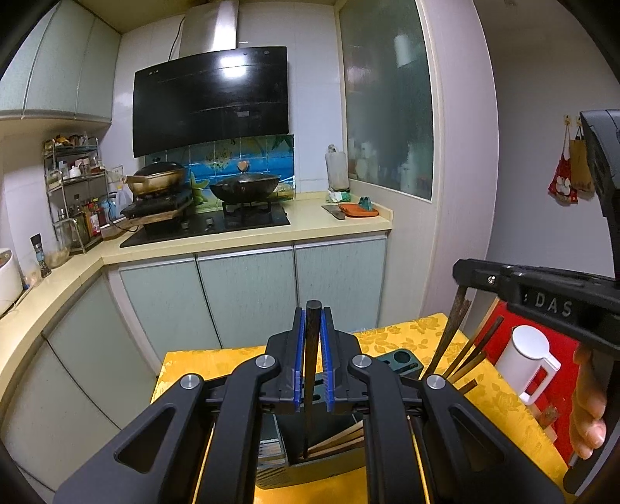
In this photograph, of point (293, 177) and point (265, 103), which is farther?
point (293, 177)

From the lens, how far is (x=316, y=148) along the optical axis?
1.27m

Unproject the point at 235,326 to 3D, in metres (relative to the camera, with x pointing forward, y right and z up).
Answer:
(0.946, -0.313, -0.287)

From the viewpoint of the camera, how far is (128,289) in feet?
2.55

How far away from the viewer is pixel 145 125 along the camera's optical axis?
0.88 meters

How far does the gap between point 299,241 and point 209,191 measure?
2.346ft

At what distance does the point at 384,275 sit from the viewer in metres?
1.01

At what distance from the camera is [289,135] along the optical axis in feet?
3.95

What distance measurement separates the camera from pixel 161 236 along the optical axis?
837mm

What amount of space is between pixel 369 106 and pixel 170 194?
980mm

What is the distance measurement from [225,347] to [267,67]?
1.38 metres

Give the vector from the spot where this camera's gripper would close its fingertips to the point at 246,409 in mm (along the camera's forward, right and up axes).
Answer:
(-73, -18, -9)

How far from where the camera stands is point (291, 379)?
0.243 feet

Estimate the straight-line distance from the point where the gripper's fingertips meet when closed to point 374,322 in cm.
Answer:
106.9

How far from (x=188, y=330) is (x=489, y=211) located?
1.29 meters

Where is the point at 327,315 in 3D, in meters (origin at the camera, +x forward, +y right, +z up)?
(0.114, 0.009, -0.028)

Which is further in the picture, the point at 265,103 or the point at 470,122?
the point at 265,103

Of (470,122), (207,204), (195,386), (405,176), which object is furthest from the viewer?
(207,204)

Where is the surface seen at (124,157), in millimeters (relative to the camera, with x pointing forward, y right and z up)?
(1001, -1093, 594)

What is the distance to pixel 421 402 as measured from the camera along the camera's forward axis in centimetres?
6.2

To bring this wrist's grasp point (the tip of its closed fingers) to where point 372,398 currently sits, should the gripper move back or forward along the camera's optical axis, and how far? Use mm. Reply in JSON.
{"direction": "back", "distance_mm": 69}

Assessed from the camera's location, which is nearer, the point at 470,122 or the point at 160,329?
the point at 470,122

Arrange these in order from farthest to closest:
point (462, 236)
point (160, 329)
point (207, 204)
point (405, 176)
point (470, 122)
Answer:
point (207, 204)
point (160, 329)
point (405, 176)
point (462, 236)
point (470, 122)

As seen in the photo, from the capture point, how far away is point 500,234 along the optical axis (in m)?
1.54

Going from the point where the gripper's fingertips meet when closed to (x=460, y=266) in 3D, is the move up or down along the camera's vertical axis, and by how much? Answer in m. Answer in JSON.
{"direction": "up", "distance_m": 0.029}

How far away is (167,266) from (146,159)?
29.97 inches

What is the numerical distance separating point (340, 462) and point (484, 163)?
872 mm
